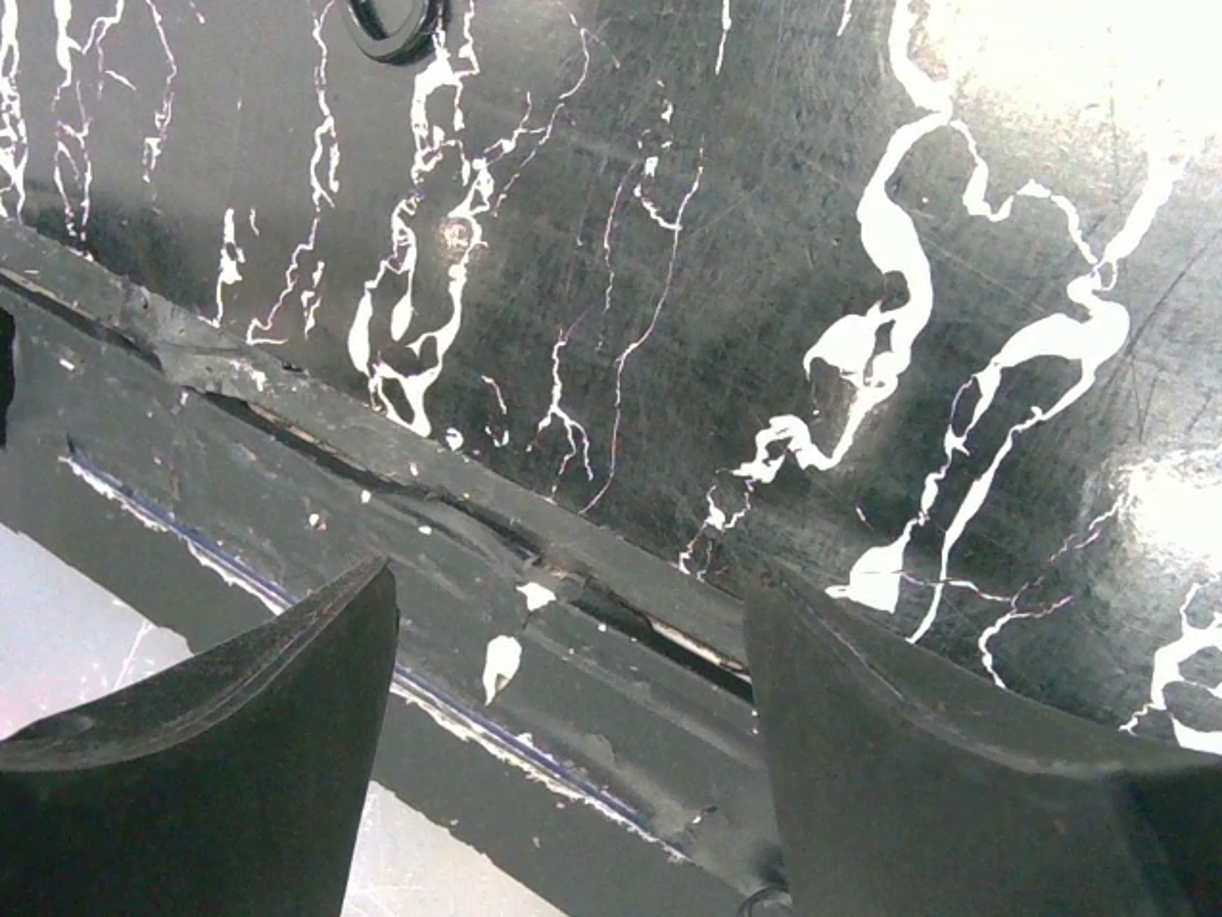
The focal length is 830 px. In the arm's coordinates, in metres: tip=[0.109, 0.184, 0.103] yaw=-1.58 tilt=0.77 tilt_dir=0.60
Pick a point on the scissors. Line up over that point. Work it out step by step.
Scissors: at (394, 43)
Where the gripper would land: (734, 456)
Gap right in the picture ≈ -0.107 m
Gap up in the picture ≈ 0.114 m
Picture right, in the arm's axes = (cos(yaw), sin(yaw)) = (cos(-1.58), sin(-1.58)) = (-0.009, -1.000)
Picture up, in the arm's axes = (-sin(yaw), cos(yaw)) = (1.000, -0.009)
Move = gap right * picture right + gap up * picture up = -0.107 * (-0.009, -1.000) + 0.114 * (1.000, -0.009) = (0.115, 0.106) m
New position = tip + move = (0.109, 0.184) + (0.115, 0.106) = (0.224, 0.290) m
Length of the move = sqrt(0.115^2 + 0.106^2) = 0.156 m
Already lined up (within 0.02 m)? 0.156 >= 0.02, so no
